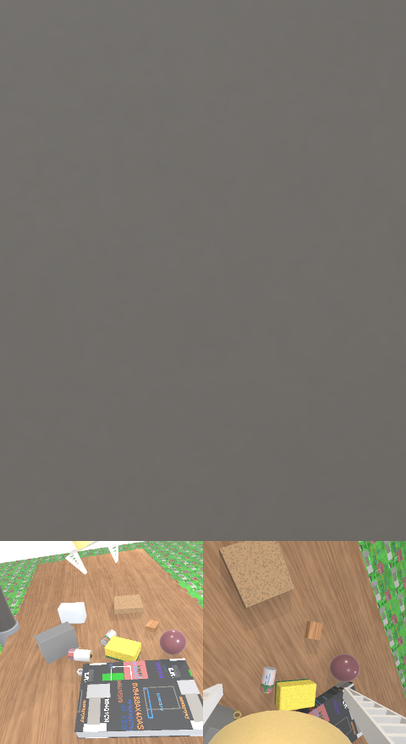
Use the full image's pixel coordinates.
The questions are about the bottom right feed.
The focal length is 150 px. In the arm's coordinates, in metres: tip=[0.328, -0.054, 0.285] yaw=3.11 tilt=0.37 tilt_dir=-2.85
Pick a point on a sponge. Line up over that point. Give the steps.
Sponge: pixel (295, 694)
Going straight down, the gripper lands at: (250, 651)
Error right in the picture ≈ 0.088 m
Error up in the picture ≈ -0.088 m
Picture right, in the arm's axes = (cos(yaw), sin(yaw)) = (cos(3.11), sin(3.11)) = (-1.000, 0.032)
Picture up, in the arm's axes = (-sin(yaw), cos(yaw)) = (-0.032, -1.000)
Move = error right × picture right + error up × picture up = 0.088 × (-1.000, 0.032) + (-0.088) × (-0.032, -1.000) = (-0.085, 0.091) m
Target = tip + move = (0.328, -0.054) + (-0.085, 0.091) = (0.243, 0.037) m
Length of the move = √((-0.085)² + 0.091²) = 0.125 m
Already lined up (within 0.02 m)? 0.125 ≥ 0.02, so no
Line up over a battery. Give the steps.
Battery: pixel (268, 680)
Going straight down, the gripper lands at: (250, 651)
Error right in the picture ≈ 0.032 m
Error up in the picture ≈ -0.055 m
Picture right, in the arm's axes = (cos(yaw), sin(yaw)) = (cos(3.11), sin(3.11)) = (-1.000, 0.032)
Picture up, in the arm's axes = (-sin(yaw), cos(yaw)) = (-0.032, -1.000)
Move = error right × picture right + error up × picture up = 0.032 × (-1.000, 0.032) + (-0.055) × (-0.032, -1.000) = (-0.030, 0.056) m
Target = tip + move = (0.328, -0.054) + (-0.030, 0.056) = (0.298, 0.002) m
Length of the move = √((-0.030)² + 0.056²) = 0.064 m
Already lined up (within 0.02 m)? 0.064 ≥ 0.02, so no
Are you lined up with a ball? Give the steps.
Ball: pixel (344, 668)
Going straight down, the gripper lands at: (250, 651)
Error right in the picture ≈ 0.192 m
Error up in the picture ≈ -0.033 m
Picture right, in the arm's axes = (cos(yaw), sin(yaw)) = (cos(3.11), sin(3.11)) = (-1.000, 0.032)
Picture up, in the arm's axes = (-sin(yaw), cos(yaw)) = (-0.032, -1.000)
Move = error right × picture right + error up × picture up = 0.192 × (-1.000, 0.032) + (-0.033) × (-0.032, -1.000) = (-0.191, 0.039) m
Target = tip + move = (0.328, -0.054) + (-0.191, 0.039) = (0.137, -0.015) m
Length of the move = √((-0.191)² + 0.039²) = 0.195 m
Lined up (within 0.02 m)? 0.195 ≥ 0.02, so no
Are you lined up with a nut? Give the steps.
Nut: pixel (237, 715)
Going straight down, the gripper lands at: (250, 651)
Error right in the picture ≈ -0.027 m
Error up in the picture ≈ -0.136 m
Picture right, in the arm's axes = (cos(yaw), sin(yaw)) = (cos(3.11), sin(3.11)) = (-1.000, 0.032)
Picture up, in the arm's axes = (-sin(yaw), cos(yaw)) = (-0.032, -1.000)
Move = error right × picture right + error up × picture up = -0.027 × (-1.000, 0.032) + (-0.136) × (-0.032, -1.000) = (0.031, 0.135) m
Target = tip + move = (0.328, -0.054) + (0.031, 0.135) = (0.359, 0.081) m
Length of the move = √(0.031² + 0.135²) = 0.139 m
Lined up (within 0.02 m)? 0.139 ≥ 0.02, so no
